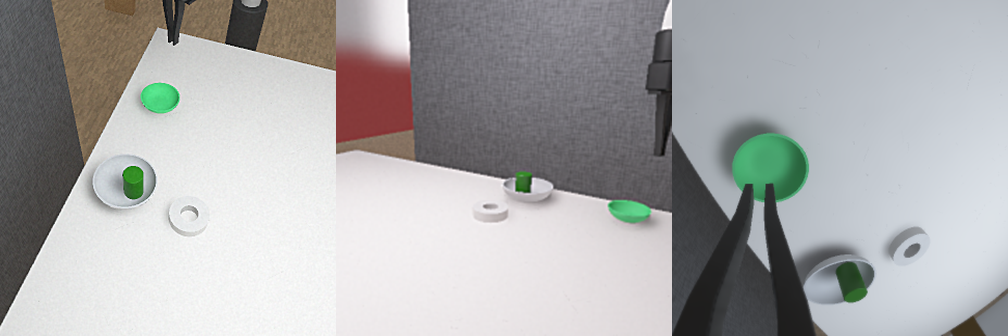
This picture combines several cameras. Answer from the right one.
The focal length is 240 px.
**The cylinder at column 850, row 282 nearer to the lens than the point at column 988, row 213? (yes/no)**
Yes.

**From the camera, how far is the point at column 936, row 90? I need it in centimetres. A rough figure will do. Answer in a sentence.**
From the viewpoint of this photo, the point at column 936, row 90 is 30 cm away.

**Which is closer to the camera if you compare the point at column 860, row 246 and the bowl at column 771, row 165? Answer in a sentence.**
Looking at the point at column 860, row 246 and the bowl at column 771, row 165, the camera sits closer to the bowl at column 771, row 165.

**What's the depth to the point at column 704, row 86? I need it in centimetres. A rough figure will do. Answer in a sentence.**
The camera sees the point at column 704, row 86 at a depth of 21 cm.

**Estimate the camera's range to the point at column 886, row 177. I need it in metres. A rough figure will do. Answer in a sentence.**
The camera is separated from the point at column 886, row 177 by 0.33 m.

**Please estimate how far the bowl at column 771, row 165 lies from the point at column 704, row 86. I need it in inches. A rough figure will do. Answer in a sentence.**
The real-world distance between the bowl at column 771, row 165 and the point at column 704, row 86 is approximately 5 in.

